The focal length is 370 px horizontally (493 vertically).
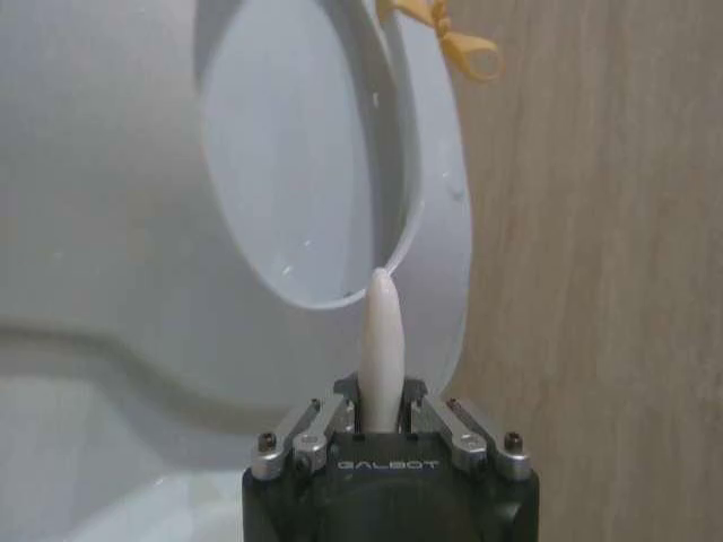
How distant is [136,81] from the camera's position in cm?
17.6

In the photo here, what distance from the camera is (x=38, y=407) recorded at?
170 millimetres

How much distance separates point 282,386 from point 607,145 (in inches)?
22.86

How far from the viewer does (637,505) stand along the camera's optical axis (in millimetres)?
454

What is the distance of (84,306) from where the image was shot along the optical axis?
173mm

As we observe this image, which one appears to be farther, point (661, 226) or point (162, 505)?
point (661, 226)

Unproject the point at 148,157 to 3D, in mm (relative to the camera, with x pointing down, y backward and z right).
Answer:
(-46, -181, -107)

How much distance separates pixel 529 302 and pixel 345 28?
0.439 metres

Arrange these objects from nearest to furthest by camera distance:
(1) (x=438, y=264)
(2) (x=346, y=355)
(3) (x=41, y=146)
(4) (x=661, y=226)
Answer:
(3) (x=41, y=146) → (2) (x=346, y=355) → (1) (x=438, y=264) → (4) (x=661, y=226)

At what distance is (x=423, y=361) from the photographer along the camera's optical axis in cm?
33.5

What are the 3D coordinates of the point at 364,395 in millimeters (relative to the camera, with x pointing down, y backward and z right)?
(43, -179, 1)

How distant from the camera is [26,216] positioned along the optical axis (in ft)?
0.511

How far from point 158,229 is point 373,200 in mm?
225

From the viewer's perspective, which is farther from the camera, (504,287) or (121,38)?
(504,287)

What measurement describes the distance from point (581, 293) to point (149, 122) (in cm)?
58.3

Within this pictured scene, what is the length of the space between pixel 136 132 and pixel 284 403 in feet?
0.496

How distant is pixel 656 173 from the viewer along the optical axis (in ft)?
1.664

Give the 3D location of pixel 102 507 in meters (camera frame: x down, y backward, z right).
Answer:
(0.093, -0.197, -0.141)

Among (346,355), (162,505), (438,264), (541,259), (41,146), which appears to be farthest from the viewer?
(541,259)

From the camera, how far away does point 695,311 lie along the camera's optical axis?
451 millimetres

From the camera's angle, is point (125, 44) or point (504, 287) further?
point (504, 287)

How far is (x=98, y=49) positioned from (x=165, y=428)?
15.4 centimetres

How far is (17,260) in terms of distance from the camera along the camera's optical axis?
15.6cm
